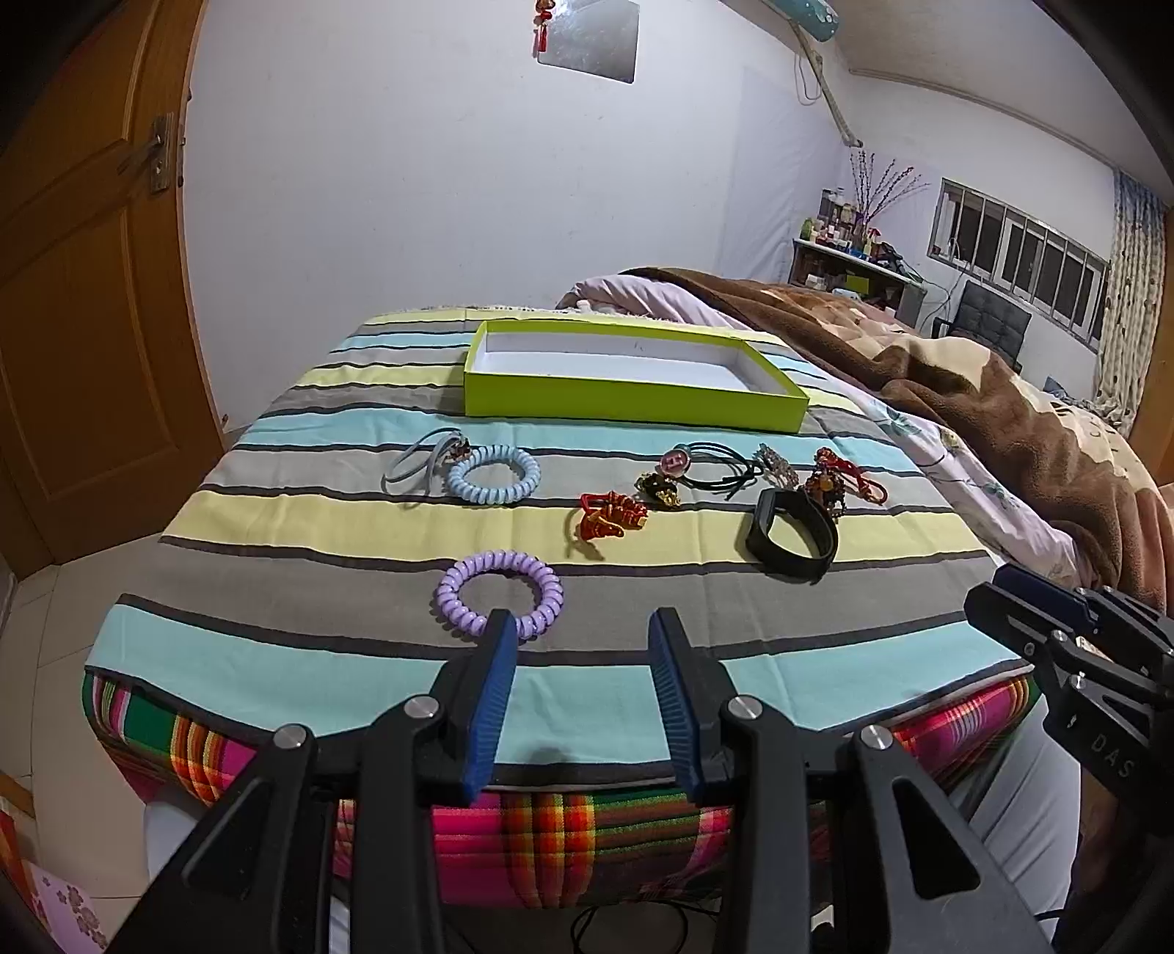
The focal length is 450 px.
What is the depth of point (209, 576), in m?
0.175
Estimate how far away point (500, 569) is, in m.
0.207
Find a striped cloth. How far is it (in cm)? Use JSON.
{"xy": [293, 646], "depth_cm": 15.6}
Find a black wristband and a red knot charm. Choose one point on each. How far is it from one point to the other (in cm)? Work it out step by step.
Black wristband: at (793, 533), depth: about 25.0 cm
Red knot charm: at (613, 515), depth: about 24.3 cm
Difference in the image plane: about 11.1 cm
Depth difference = 25.0 - 24.3 = 0.7 cm
Total distance = sqrt(difference in the image plane^2 + depth difference^2) = sqrt(11.1^2 + 0.7^2) = 11.1 cm
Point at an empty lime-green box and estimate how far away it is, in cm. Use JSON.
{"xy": [630, 400], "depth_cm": 32.3}
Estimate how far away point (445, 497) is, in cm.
24.7
